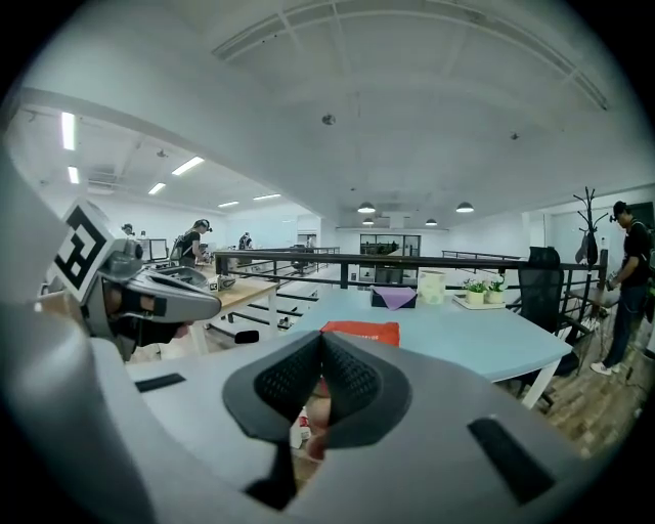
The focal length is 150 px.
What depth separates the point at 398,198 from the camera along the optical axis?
528.2 cm

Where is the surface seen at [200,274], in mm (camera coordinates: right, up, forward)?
(-951, -133, 971)

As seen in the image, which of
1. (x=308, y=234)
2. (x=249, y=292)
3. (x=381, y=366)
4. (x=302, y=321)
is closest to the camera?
(x=381, y=366)

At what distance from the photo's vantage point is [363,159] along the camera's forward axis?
3.452 metres

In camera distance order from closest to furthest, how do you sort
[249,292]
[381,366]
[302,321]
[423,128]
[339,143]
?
[381,366] → [302,321] → [249,292] → [423,128] → [339,143]

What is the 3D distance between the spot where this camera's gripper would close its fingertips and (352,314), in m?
0.658

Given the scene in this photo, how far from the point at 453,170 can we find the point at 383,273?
5.639m

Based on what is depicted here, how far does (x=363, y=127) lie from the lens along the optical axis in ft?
8.078

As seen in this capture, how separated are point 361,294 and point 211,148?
2108 mm

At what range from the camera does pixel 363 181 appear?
4.483 metres

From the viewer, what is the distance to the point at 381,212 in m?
6.211

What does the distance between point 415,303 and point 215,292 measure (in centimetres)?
127.0

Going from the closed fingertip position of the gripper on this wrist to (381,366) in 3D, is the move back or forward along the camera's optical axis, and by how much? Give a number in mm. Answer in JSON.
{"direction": "back", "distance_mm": 45}

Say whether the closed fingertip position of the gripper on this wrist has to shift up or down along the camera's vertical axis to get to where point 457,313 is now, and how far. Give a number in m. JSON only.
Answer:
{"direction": "down", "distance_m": 0.241}

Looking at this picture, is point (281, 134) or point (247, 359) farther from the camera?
point (281, 134)

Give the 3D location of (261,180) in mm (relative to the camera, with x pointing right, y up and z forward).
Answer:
(-1048, 1246, 2249)

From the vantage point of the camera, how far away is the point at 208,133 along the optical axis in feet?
3.787

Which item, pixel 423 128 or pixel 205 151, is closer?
pixel 205 151

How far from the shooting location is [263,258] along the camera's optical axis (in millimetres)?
1444

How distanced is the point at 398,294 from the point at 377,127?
3.273 m

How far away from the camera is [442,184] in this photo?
394.0 centimetres

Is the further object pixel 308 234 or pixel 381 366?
pixel 308 234

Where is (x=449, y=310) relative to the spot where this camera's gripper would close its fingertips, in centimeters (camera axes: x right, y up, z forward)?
(67.6, -23.6, 57.1)

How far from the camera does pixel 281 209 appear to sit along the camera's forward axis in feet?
18.384

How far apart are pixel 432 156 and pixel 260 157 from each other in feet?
12.548

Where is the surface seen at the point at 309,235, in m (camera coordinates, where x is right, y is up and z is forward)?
(-0.601, 0.782, 5.570)

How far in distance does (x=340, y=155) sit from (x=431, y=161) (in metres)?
2.359
